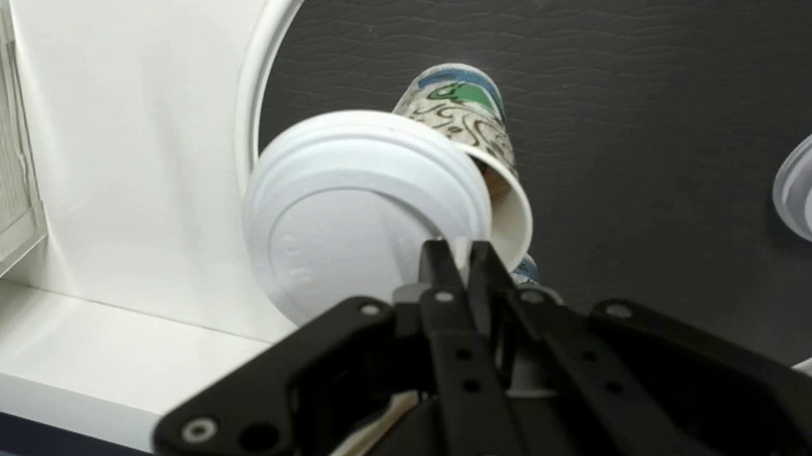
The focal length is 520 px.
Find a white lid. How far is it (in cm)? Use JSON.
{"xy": [365, 187], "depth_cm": 15.9}
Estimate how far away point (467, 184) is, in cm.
16.4
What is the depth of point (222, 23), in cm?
33.4
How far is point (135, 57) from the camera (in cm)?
36.7
